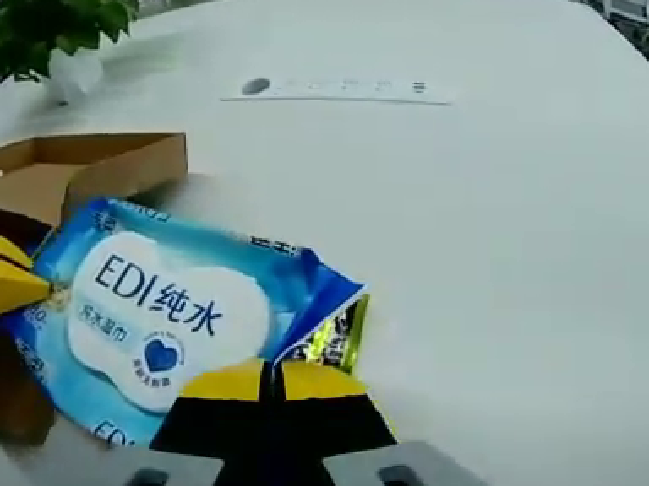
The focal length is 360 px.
- Depth-wise, the spot at pixel (76, 196) or the spot at pixel (141, 88): which comes first?
Options: the spot at pixel (76, 196) | the spot at pixel (141, 88)
- the spot at pixel (76, 196)
- Which one is closer to the lens, the spot at pixel (362, 54) or the spot at pixel (489, 91), in this image?
Options: the spot at pixel (362, 54) | the spot at pixel (489, 91)
- the spot at pixel (489, 91)
- What is the depth value of the spot at pixel (445, 275)?
Options: 0.24 meters | 0.02 meters | 0.05 meters | 0.11 meters
- 0.24 meters
- If you stretched a string from the spot at pixel (445, 275) straight to the spot at pixel (76, 196), how long would it be?
Options: 0.13 meters | 0.25 meters | 0.89 meters | 0.47 meters
- 0.25 meters
- Give me the depth of the spot at pixel (485, 351).
Options: 0.20 meters | 0.10 meters
- 0.20 meters
- Check whether the distance from the camera to the spot at pixel (139, 309) is below 0.08 meters.
Options: No | Yes
- No
